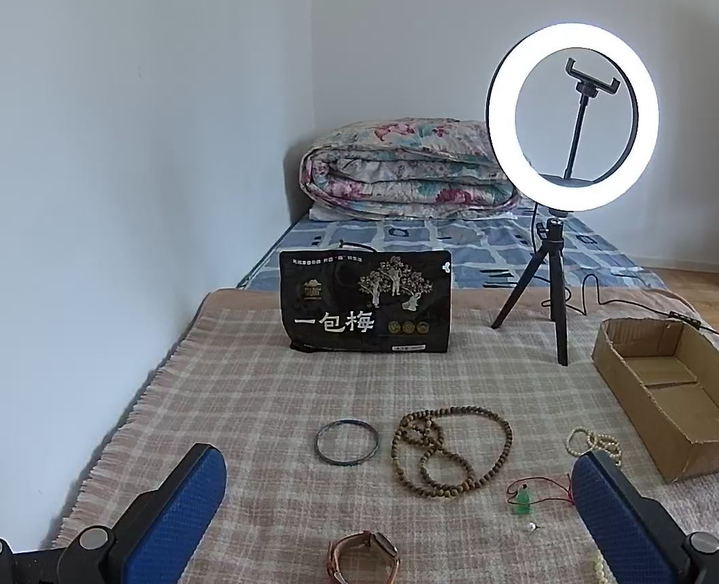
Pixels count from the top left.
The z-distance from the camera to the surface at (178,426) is 454 mm.
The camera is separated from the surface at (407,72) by 1592 mm.
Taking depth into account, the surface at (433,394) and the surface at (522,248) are 712 mm apart.
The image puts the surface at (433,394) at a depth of 498 mm.
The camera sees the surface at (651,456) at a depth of 353 mm.
